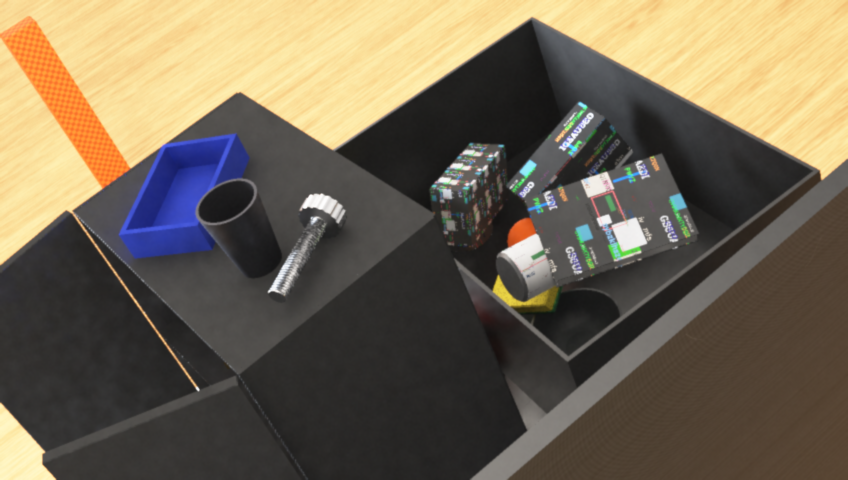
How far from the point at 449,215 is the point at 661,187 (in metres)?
0.327

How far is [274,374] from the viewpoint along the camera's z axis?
1.165m

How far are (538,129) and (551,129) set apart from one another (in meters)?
0.029

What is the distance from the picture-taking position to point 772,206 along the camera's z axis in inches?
55.40

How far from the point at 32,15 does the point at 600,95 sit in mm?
3860

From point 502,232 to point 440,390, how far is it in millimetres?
563

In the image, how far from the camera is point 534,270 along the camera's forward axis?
5.037 ft

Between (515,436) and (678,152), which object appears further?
(678,152)

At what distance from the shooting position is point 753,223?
140.3cm

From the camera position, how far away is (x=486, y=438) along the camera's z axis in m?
1.415

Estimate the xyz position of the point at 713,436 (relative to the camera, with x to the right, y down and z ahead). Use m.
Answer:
(0.232, 0.158, 0.938)

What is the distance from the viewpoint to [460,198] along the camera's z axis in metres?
1.699

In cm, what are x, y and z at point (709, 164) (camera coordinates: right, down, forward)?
(40.1, -10.6, 164.2)

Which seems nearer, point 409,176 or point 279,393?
point 279,393

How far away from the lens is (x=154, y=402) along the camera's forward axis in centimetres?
161.5

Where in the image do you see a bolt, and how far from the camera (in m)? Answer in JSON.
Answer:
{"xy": [316, 226], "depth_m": 1.212}

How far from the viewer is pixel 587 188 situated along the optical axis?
1.570 meters

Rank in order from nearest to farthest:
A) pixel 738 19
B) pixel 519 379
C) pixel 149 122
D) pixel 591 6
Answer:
pixel 519 379 → pixel 738 19 → pixel 591 6 → pixel 149 122

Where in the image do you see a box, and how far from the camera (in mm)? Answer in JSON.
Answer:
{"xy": [571, 154], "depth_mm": 1674}
